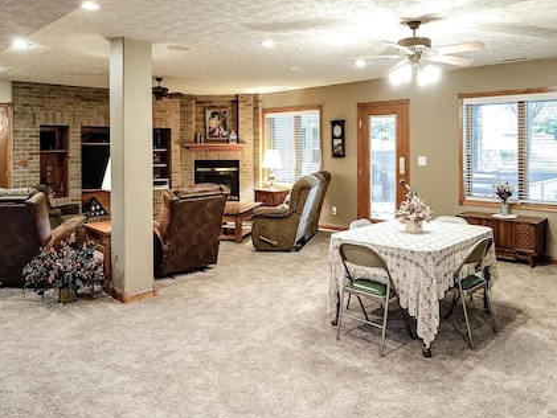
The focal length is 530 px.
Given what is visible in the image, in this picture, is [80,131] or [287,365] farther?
[80,131]

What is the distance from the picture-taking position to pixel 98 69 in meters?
7.15

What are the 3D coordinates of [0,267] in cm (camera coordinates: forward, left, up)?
(567, 285, -61)

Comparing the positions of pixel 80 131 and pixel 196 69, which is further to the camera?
pixel 80 131

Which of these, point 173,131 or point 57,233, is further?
point 173,131

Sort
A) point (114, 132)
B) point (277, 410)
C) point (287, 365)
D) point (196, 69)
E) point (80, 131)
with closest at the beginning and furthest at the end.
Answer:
point (277, 410) → point (287, 365) → point (114, 132) → point (196, 69) → point (80, 131)

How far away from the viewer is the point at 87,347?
4.00 meters

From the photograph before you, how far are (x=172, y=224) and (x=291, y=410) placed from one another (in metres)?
3.20

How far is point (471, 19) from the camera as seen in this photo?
173 inches

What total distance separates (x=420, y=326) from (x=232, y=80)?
5637mm

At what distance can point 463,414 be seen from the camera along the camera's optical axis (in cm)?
279

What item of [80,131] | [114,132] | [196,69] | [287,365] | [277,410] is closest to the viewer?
[277,410]

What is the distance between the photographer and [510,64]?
658 cm

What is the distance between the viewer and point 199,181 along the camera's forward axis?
10406 millimetres

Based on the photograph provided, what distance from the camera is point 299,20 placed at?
4.45 metres

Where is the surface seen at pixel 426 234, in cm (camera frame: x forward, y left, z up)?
(420, -120, -21)

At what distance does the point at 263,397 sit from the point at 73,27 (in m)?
3.59

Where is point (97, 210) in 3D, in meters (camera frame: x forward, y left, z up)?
(8.77, 2.91, -0.03)

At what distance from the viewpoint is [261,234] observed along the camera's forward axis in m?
7.47

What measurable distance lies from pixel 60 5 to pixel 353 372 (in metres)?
2.83

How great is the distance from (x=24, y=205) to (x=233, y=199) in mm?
5223

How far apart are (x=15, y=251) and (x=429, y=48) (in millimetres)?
4484

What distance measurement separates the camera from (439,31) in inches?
190
